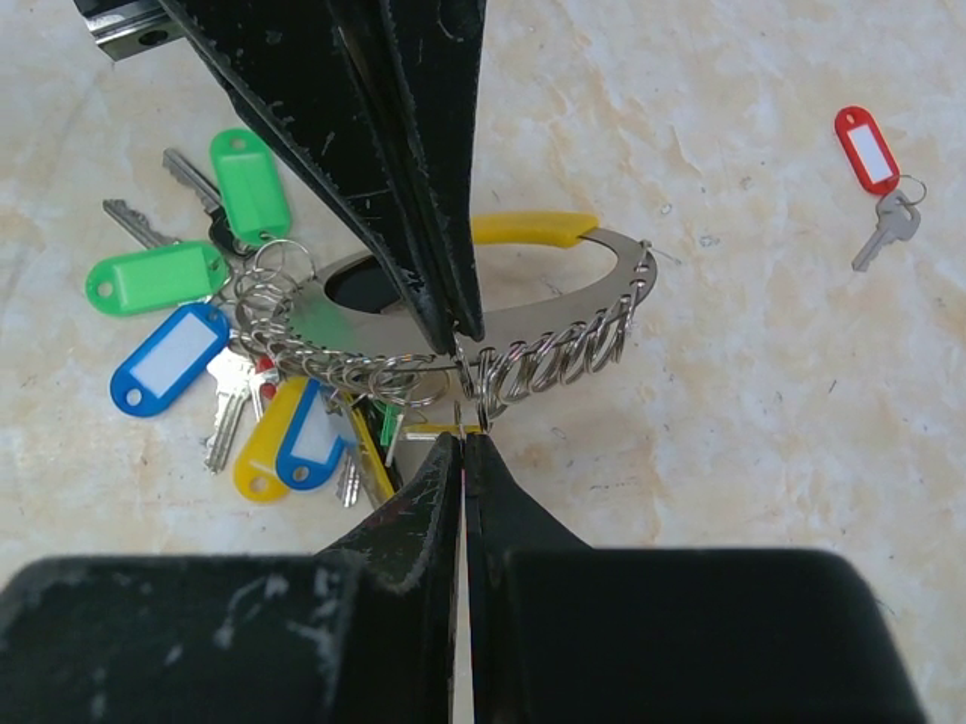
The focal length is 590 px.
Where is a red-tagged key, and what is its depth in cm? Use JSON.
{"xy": [877, 169], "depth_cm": 29.8}
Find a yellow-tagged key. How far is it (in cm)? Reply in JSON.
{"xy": [257, 481], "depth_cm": 21.3}
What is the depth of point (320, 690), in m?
0.029
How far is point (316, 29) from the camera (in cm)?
8.1
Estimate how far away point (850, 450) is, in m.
0.276
